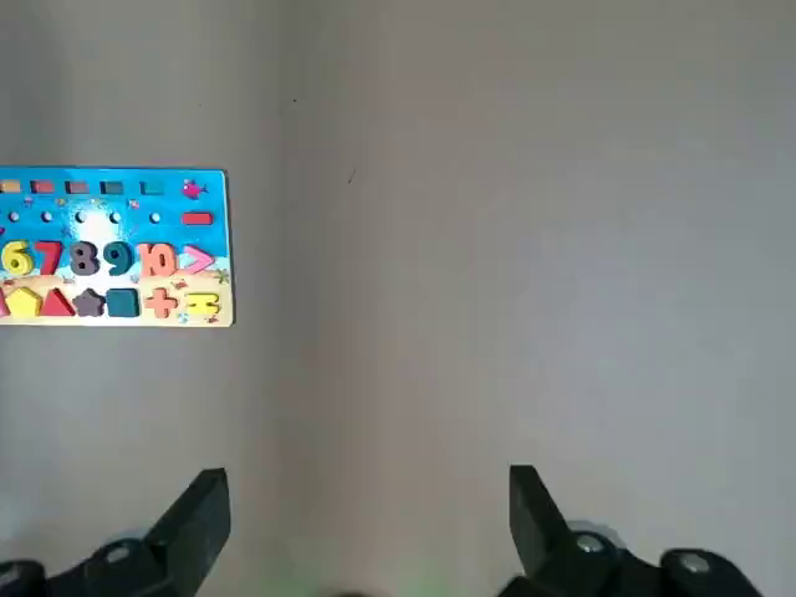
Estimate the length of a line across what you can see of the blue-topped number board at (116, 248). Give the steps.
Real size ≈ 17.8 cm
Edge pixels: (116, 168), (116, 325)
Apparent size = 325 − 168 = 157 px
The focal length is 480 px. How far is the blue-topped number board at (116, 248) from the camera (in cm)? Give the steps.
Depth = focal length × real size / apparent size = 480 × 17.8 / 157 = 54.4 cm
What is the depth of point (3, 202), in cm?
52.8
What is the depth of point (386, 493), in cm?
60.5
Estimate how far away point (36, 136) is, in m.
0.518
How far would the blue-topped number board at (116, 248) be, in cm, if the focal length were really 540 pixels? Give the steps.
Depth = focal length × real size / apparent size = 540 × 17.8 / 157 = 61.2 cm
